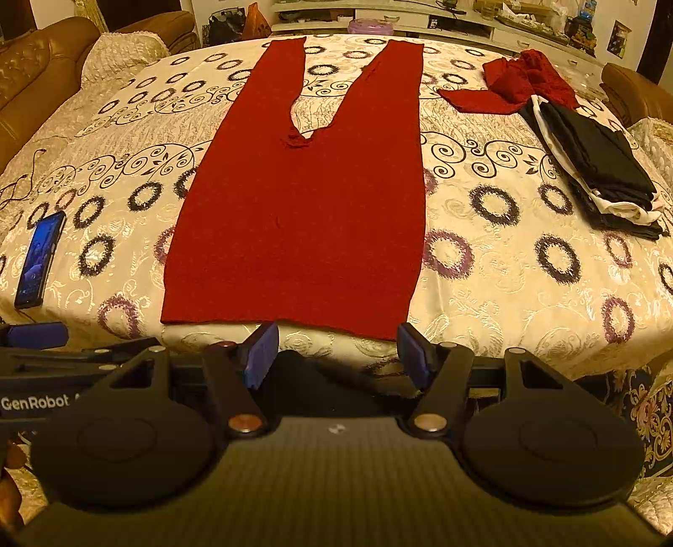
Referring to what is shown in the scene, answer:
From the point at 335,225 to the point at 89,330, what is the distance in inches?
12.62

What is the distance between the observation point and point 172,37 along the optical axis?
1140 millimetres

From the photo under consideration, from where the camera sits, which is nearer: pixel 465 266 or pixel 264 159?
pixel 465 266

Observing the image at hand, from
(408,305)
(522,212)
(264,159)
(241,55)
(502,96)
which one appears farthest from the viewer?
(241,55)

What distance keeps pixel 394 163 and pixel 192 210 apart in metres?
0.258

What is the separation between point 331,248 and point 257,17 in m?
2.191

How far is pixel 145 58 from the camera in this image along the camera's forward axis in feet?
3.361

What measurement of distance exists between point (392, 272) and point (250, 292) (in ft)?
0.440

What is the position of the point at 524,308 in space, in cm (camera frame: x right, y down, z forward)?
(18.7, 5.1, 27.2)

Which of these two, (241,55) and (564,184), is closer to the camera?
(564,184)

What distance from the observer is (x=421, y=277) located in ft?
0.952

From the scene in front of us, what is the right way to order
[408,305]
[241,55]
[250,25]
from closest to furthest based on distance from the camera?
[408,305] < [241,55] < [250,25]

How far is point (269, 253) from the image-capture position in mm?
308

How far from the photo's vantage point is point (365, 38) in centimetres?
71.5

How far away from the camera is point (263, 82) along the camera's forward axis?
542 mm

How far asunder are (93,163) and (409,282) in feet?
1.934

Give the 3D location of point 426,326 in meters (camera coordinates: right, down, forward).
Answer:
(0.078, 0.060, 0.265)

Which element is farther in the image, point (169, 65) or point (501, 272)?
point (169, 65)

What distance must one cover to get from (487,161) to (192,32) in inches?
70.85

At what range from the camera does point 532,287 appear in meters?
0.284

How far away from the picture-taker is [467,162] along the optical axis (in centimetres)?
39.3

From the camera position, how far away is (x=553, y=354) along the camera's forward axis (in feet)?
0.828

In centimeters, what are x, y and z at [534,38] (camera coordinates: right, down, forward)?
(133.5, -149.7, 140.4)
